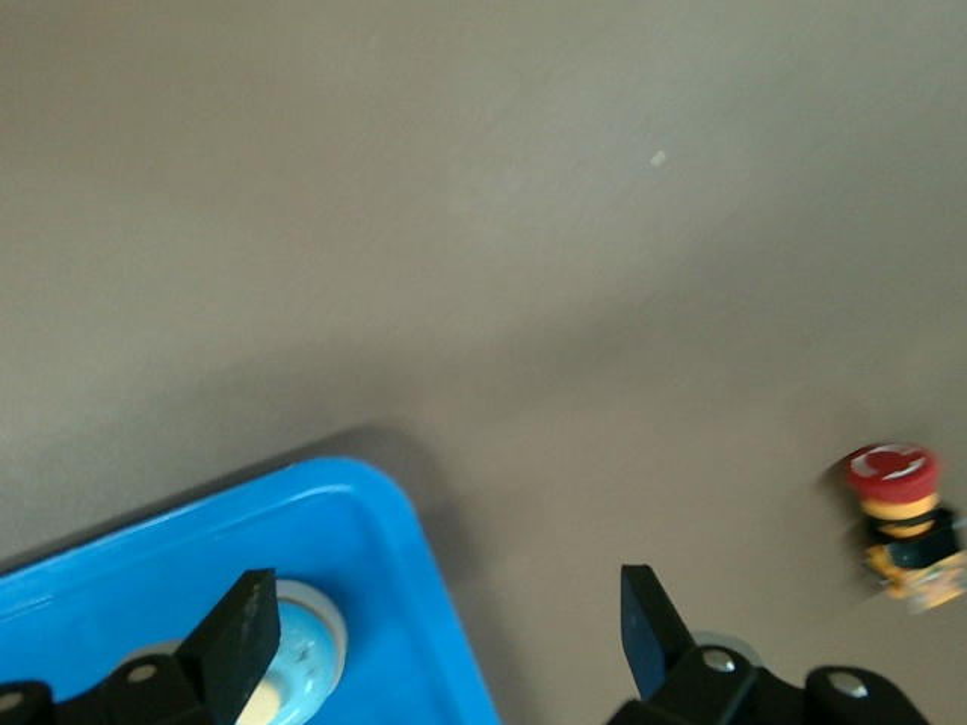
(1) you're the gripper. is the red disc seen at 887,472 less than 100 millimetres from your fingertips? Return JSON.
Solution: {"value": false}
